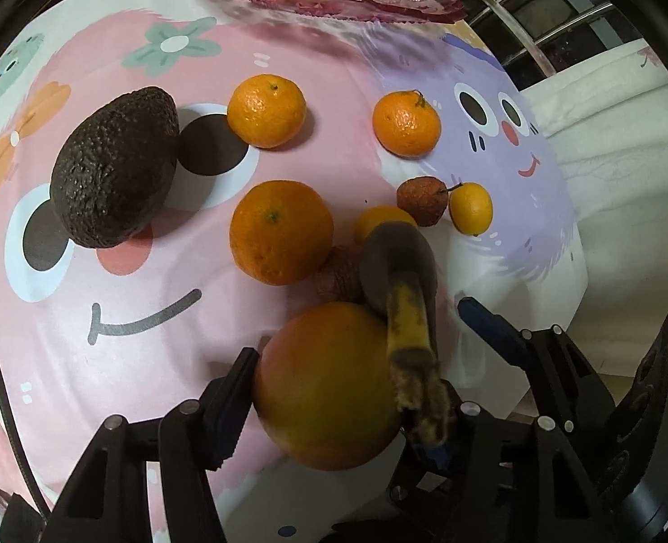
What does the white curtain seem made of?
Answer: Fabric
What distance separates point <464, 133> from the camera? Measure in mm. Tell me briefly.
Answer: In this image, the depth of point <464, 133> is roughly 206mm.
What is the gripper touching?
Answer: A round red-green fruit, like a mango
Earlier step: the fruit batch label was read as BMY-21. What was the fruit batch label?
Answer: The fruit batch label was BMY-21.
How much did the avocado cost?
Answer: The photo can't show what the avocado cost.
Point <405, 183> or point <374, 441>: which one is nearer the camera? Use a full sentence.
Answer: Of point <405, 183> and point <374, 441>, the shallower in depth is point <374, 441>.
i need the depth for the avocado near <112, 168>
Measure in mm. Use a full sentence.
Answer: Judging by eye, the avocado near <112, 168> is 68mm from the camera.
